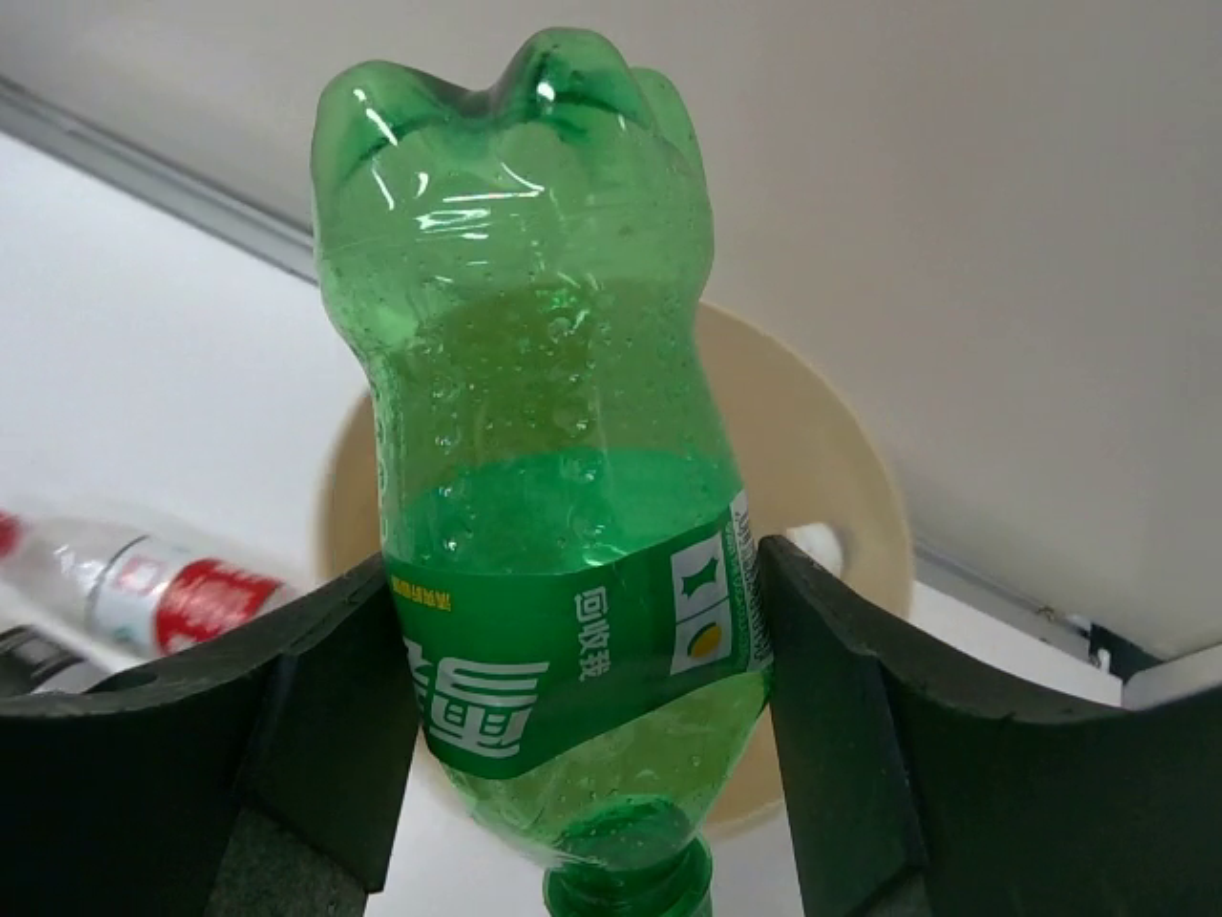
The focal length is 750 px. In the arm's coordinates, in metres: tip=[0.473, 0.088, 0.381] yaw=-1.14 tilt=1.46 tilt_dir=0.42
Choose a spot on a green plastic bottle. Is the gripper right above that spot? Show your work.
Green plastic bottle: pixel (545, 440)
Going straight down, the gripper lands at: (598, 549)
Gap right in the picture ~ -0.015 m
Gap up in the picture ~ -0.008 m (measured in the arm's xy plane; from this camera angle, the point appears above the landing spot)
Picture right, in the arm's axes = (cos(yaw), sin(yaw)) = (cos(-1.14), sin(-1.14)) = (0.418, -0.909)
Picture up, in the arm's axes = (-sin(yaw), cos(yaw)) = (0.909, 0.418)
Move = gap right * picture right + gap up * picture up = -0.015 * (0.418, -0.909) + (-0.008) * (0.909, 0.418) = (-0.014, 0.010) m
New position = tip + move = (0.473, 0.088) + (-0.014, 0.010) = (0.459, 0.098) m
Length of the move = sqrt((-0.014)**2 + 0.010**2) = 0.017 m
Lined up (within 0.02 m)? 0.017 < 0.02, so yes
